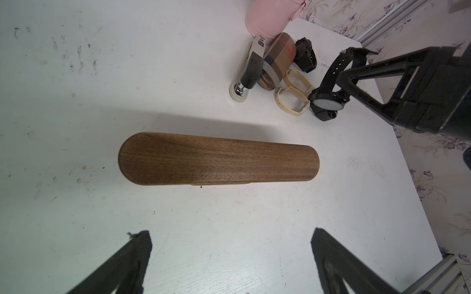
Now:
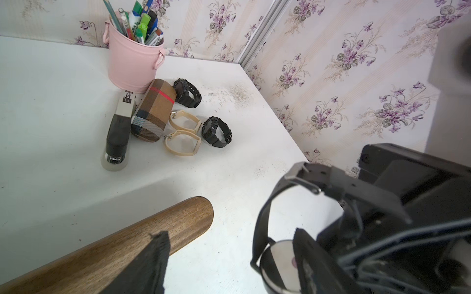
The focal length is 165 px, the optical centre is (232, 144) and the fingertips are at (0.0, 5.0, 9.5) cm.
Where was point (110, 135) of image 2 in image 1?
[249, 66]
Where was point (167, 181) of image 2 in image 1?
[270, 128]
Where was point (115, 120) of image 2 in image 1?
[254, 56]
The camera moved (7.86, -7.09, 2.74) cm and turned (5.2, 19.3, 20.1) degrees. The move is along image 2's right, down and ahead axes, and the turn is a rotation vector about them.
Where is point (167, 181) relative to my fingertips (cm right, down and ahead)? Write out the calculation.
In image 1: (270, 128)
Lens distortion: small
Without the rotation = (270, 128) rotated by (-5.2, -19.3, -20.1) degrees = (210, 141)
Shift in x = 210 - 167 = 43 px
Pixels from centre = 210 - 232 = -22 px
Depth = (focal length · move right - pixels from centre · move ahead) / shift = (165 · 7.86 - (-22) · 2.74) / 43 = (1296.9 - (-60.28)) / 43 = 1357.18 / 43 = 31.6 cm
Right of the camera ≈ -12.4 cm
Down from the camera ≈ 6.5 cm
From the fingertips = (right, down, depth) - fingertips = (-12.4, 6.5, 31.6) - (0.0, 5.0, 9.5) = (-12.4, 1.5, 22.1) cm
Between the fingers? no
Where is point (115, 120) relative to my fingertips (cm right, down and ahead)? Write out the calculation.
In image 1: (254, 56)
Lens distortion: small
Without the rotation = (254, 56) rotated by (-5.2, -19.3, -20.1) degrees = (170, 79)
Shift in x = 170 - 115 = 55 px
Pixels from centre = 170 - 232 = -62 px
Depth = (focal length · move right - pixels from centre · move ahead) / shift = (165 · 7.86 - (-62) · 2.74) / 55 = (1296.9 - (-169.88)) / 55 = 1466.78 / 55 = 26.7 cm
Right of the camera ≈ -18.9 cm
Down from the camera ≈ -3.7 cm
From the fingertips = (right, down, depth) - fingertips = (-18.9, -3.7, 26.7) - (0.0, 5.0, 9.5) = (-18.9, -8.7, 17.2) cm
Between the fingers? no
